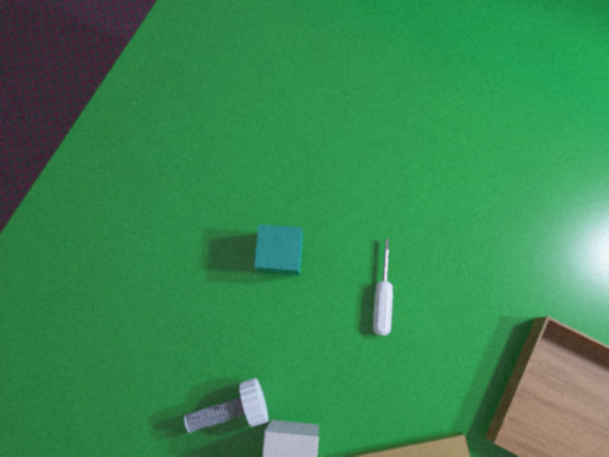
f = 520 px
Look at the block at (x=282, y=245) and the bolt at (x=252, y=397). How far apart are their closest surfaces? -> 9.6 cm
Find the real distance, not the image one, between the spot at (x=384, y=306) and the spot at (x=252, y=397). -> 14.2 cm
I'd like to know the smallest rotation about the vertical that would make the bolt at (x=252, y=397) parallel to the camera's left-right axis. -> 17°
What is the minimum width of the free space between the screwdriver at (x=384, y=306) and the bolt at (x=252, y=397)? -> 11.5 cm
